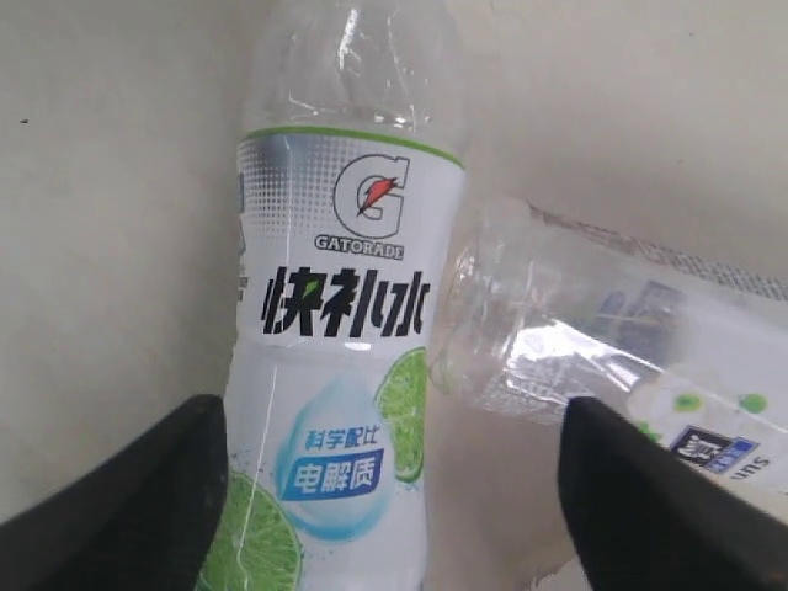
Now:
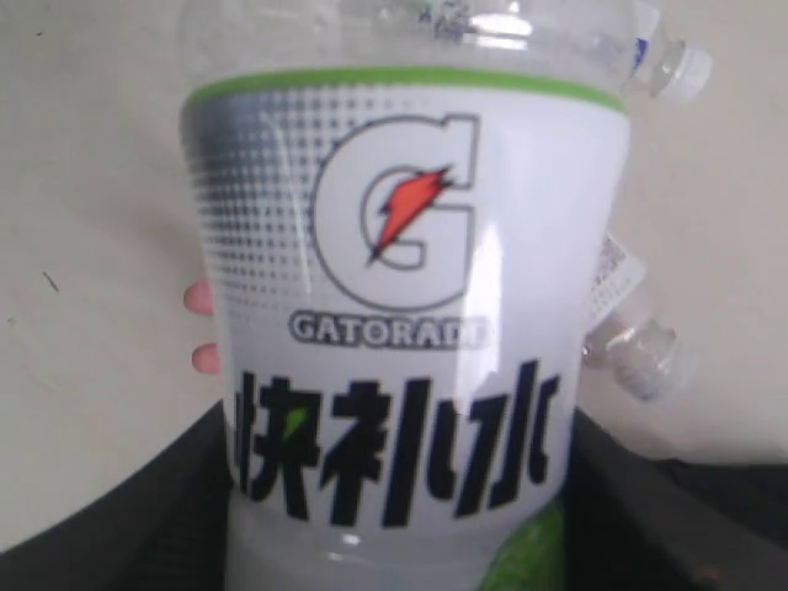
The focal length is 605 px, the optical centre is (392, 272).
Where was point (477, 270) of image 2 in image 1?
moved
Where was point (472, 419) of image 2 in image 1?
moved
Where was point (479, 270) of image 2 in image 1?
moved
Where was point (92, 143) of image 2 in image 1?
[35, 307]
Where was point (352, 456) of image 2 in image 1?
moved
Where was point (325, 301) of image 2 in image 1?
moved
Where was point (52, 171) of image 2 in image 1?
out of view
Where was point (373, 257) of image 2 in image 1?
moved
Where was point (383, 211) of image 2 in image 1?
moved
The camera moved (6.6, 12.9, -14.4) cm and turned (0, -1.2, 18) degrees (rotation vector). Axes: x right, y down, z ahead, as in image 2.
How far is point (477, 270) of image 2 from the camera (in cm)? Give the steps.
Match in image 1: it moved, so can't triangulate
Depth by eye ≈ 7.1 cm
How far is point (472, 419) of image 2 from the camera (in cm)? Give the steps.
Match in image 1: it moved, so can't triangulate
Depth by eye ≈ 7.4 cm
